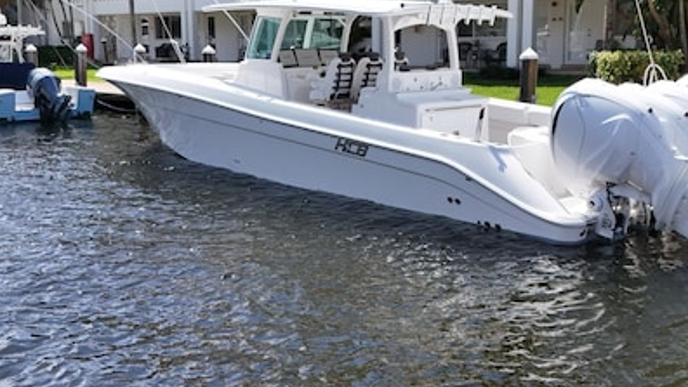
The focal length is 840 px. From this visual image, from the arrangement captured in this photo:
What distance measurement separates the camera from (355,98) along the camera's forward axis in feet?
39.4

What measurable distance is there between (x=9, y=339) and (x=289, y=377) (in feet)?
7.86

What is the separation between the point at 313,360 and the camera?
6.17 m

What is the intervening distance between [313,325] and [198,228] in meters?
3.45

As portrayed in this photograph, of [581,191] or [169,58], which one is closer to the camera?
[581,191]

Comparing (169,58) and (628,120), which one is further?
(169,58)

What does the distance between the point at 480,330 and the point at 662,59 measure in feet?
33.2

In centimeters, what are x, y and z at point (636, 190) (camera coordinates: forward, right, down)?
(821, 290, -3)

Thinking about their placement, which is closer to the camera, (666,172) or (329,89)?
(666,172)

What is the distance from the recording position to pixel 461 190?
9.16 metres

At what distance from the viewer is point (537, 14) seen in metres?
22.5

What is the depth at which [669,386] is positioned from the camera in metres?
5.61

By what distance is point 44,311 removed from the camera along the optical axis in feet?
24.1

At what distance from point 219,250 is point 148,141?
810 centimetres

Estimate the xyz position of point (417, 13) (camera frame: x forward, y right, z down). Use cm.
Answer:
(1047, 93, -228)

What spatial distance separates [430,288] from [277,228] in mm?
2640

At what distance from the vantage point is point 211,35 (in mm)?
32059

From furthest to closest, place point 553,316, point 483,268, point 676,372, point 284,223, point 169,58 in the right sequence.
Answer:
point 169,58 > point 284,223 > point 483,268 > point 553,316 > point 676,372

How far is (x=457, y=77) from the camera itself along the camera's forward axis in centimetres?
1163

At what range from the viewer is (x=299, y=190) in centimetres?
1113

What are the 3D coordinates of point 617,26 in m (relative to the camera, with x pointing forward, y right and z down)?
(18.70, 6.21, -3.78)

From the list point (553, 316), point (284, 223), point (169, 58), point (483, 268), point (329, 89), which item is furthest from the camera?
point (169, 58)

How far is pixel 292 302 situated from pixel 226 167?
5437mm
